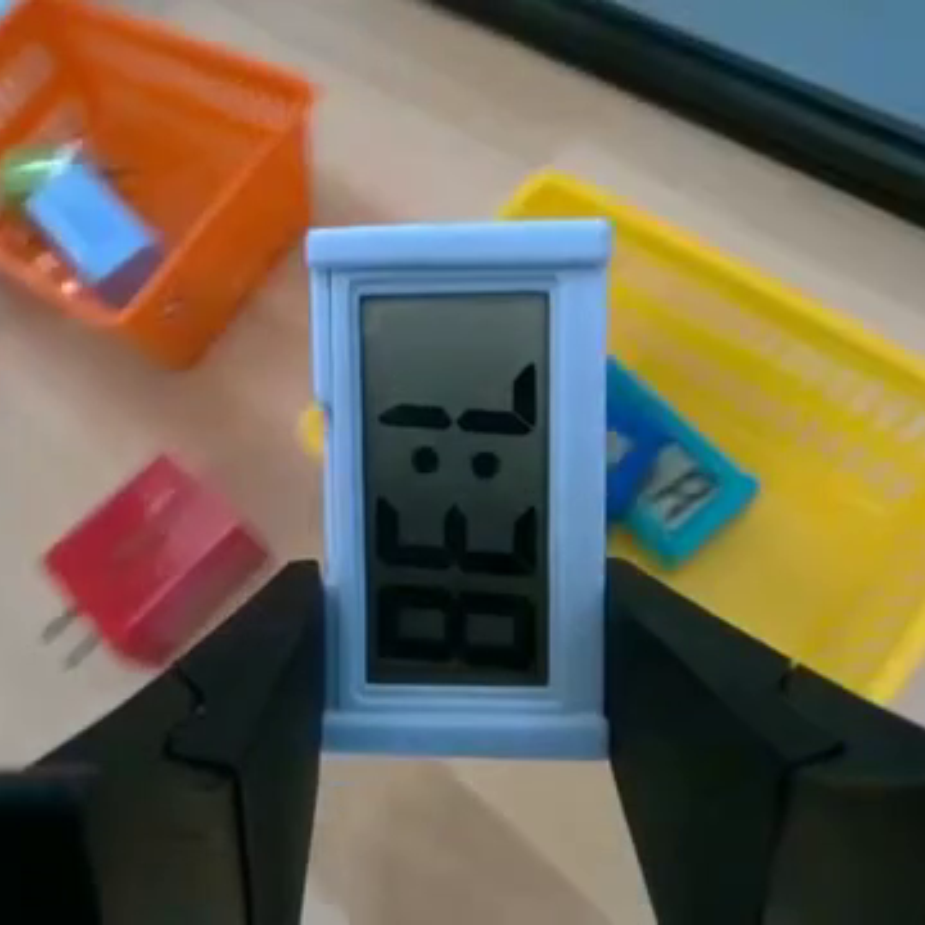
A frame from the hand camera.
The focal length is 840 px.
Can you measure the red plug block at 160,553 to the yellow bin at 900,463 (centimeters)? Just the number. 21.6
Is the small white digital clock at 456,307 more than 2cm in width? Yes.
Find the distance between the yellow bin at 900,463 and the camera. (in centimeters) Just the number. 22.8
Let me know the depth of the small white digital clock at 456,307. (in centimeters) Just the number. 9.5
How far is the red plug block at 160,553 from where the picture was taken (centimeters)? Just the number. 25.9
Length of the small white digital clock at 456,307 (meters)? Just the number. 0.060
